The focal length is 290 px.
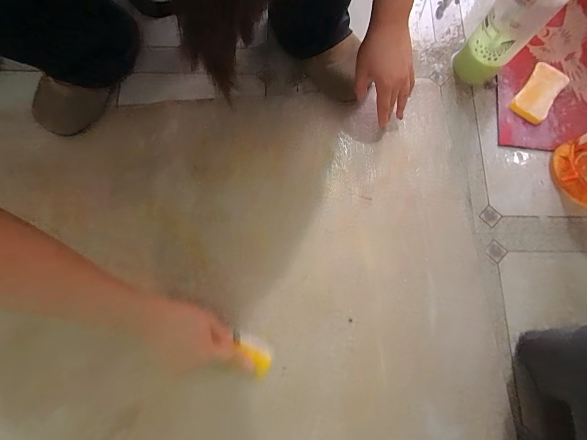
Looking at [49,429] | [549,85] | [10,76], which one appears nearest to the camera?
[49,429]

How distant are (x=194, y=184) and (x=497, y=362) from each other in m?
0.510

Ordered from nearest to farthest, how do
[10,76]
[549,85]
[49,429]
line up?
[49,429]
[10,76]
[549,85]

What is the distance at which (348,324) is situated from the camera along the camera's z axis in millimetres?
406

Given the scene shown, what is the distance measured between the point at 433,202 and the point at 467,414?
0.965ft

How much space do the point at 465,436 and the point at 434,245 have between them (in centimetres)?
25.1

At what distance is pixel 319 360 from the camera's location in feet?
1.298

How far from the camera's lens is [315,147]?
0.466 meters

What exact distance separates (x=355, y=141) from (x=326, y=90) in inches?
4.11

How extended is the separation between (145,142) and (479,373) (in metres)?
0.601

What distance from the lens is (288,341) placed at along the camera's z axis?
15.75 inches

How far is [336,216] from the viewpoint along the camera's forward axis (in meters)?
0.439

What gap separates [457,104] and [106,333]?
64.9 cm

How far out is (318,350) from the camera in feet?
1.308

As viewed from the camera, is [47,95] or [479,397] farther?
[47,95]

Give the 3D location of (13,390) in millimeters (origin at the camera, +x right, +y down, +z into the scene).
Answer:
(-379, 231, 390)

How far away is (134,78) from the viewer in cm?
48.8

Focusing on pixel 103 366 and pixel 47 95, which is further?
pixel 47 95

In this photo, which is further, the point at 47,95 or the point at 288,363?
the point at 47,95

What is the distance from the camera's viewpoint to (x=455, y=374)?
39.5 centimetres

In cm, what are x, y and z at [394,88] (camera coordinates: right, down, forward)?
(14.0, -18.3, 40.1)

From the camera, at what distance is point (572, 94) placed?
49.2cm

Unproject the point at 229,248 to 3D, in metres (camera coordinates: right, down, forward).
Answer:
(-0.097, 0.043, 0.433)
